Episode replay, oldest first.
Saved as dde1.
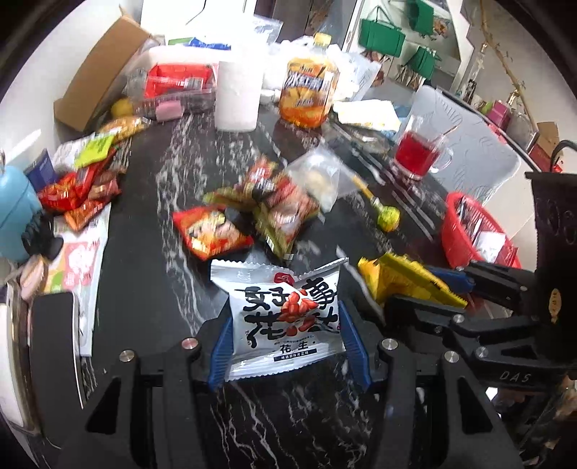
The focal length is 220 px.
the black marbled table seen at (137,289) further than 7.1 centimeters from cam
Yes
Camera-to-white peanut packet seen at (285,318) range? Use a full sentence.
In this image, the depth of the white peanut packet seen at (285,318) is roughly 9.9 centimeters.
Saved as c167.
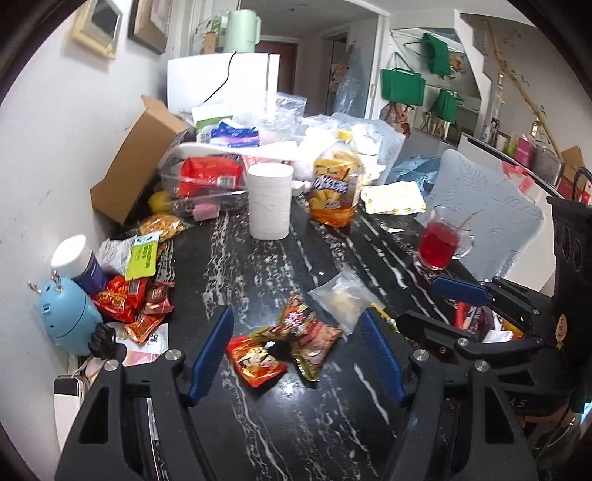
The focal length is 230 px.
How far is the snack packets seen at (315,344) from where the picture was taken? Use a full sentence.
Measured from the camera, the snack packets seen at (315,344) are 22.8 centimeters away.
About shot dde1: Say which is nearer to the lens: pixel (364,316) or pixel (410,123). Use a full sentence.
Weighing pixel (364,316) against pixel (410,123) for camera distance, the nearer is pixel (364,316).
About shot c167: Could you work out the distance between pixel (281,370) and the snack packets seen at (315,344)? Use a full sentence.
In the real scene, pixel (281,370) and the snack packets seen at (315,344) are separated by 5.1 centimeters, point to point.
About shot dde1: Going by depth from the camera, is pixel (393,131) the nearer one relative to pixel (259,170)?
No
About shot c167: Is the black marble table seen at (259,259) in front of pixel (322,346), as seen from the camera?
No
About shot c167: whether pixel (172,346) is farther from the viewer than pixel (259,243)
No
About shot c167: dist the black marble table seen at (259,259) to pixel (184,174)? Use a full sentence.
The vector from the black marble table seen at (259,259) to pixel (184,174) has a length of 26.6 centimeters.
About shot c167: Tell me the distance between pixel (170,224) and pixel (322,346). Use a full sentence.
Pixel (170,224) and pixel (322,346) are 36.0 centimeters apart.
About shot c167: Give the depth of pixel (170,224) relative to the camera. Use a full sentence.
Measured from the camera, pixel (170,224) is 40.1 centimeters away.
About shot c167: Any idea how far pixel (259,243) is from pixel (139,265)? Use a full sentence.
From pixel (259,243) to pixel (139,265) it is 21.8 centimeters.
